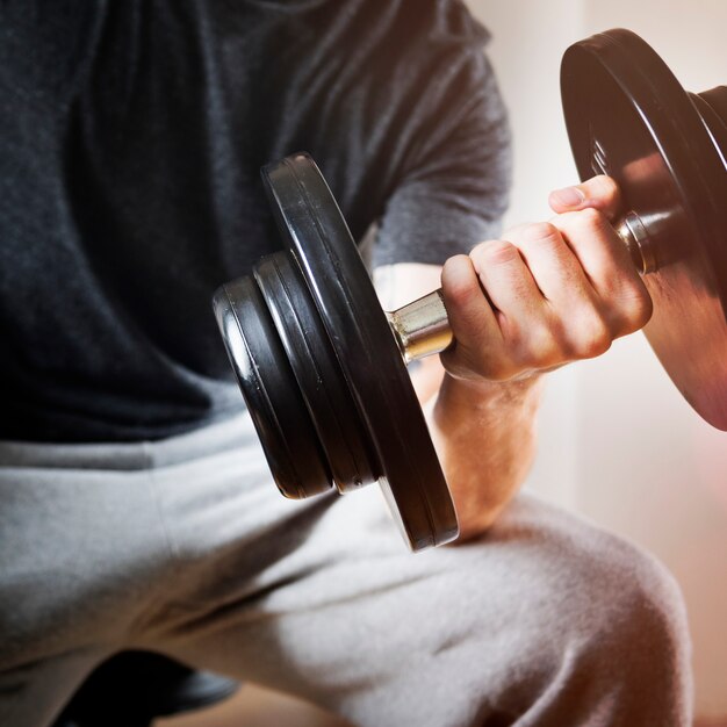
How long is the black weight plate at (364,348) in actual size?
1. 70.5 cm 2. 19.1 cm 3. 36.7 cm 4. 135.4 cm
Answer: 2
How wide should I open the fingers to get around the dumbbell handle at (432,311)?
1. 2.7 cm 2. 4.7 cm 3. 1.6 cm
Answer: 1
Distance, the black weight plate at (364,348) to the dumbbell handle at (432,311)?
1. 11.8 cm 2. 7.2 cm
Answer: 2
